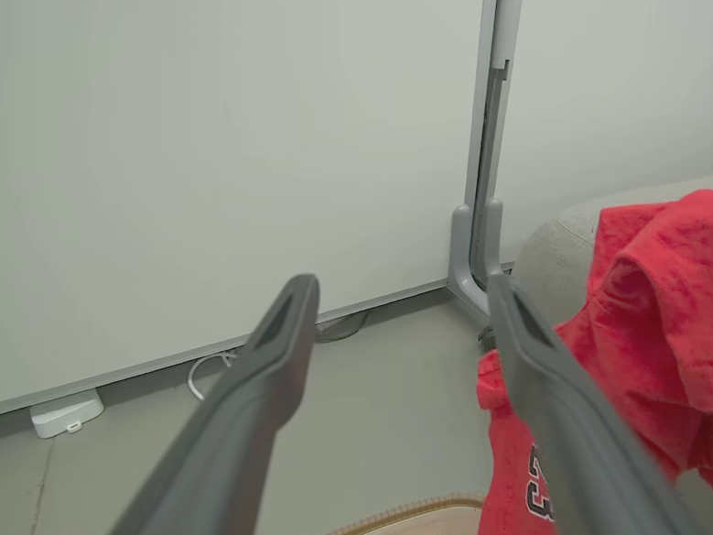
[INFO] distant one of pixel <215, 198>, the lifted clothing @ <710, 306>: pixel <215, 198>
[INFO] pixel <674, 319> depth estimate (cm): 15.4
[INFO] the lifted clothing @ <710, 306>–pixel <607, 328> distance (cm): 3.9
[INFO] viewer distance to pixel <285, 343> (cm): 8.4
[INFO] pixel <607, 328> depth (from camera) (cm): 17.6
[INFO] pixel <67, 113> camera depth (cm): 55.3
